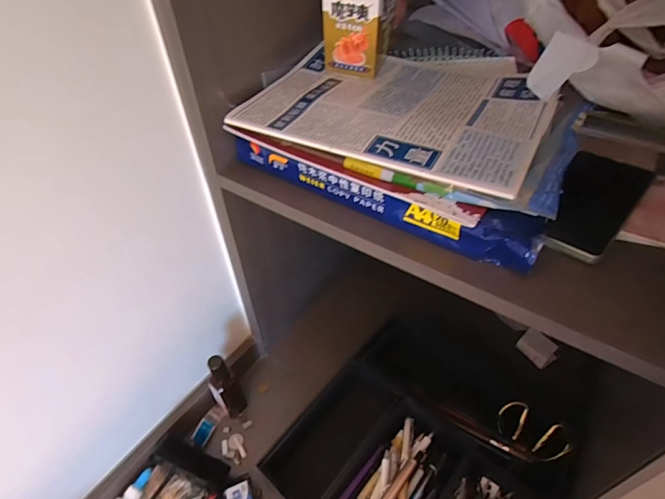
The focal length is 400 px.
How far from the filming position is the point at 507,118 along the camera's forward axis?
15.03 inches

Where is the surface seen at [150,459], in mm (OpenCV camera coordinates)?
(-255, 294, 564)

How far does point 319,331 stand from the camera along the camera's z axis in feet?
2.48

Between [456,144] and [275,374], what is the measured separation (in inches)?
20.38

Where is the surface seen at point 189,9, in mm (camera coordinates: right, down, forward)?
(-128, -214, 361)

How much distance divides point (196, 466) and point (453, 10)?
0.74 metres

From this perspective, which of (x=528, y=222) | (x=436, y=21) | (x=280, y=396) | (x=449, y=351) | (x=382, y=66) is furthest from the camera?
(x=280, y=396)

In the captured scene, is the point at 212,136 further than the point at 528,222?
Yes

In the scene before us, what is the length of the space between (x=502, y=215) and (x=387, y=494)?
38.3cm

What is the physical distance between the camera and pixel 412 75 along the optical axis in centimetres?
46.8

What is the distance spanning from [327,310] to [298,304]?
58 mm

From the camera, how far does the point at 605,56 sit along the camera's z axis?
0.32 m

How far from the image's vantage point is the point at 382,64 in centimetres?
48.9

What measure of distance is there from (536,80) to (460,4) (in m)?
0.28

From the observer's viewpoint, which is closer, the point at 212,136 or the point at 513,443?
the point at 212,136

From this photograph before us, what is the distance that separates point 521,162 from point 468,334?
14.84 inches

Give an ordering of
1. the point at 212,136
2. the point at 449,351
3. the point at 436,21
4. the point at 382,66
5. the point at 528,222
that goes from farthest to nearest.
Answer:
the point at 449,351 > the point at 436,21 > the point at 382,66 > the point at 212,136 > the point at 528,222

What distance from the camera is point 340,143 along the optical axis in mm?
374

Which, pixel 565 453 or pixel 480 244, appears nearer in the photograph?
pixel 480 244

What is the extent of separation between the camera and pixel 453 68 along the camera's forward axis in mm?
482

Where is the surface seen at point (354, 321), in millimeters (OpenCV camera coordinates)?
(42, 137, 764)

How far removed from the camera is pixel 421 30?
572 mm

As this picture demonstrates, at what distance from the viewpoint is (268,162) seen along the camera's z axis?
0.44m
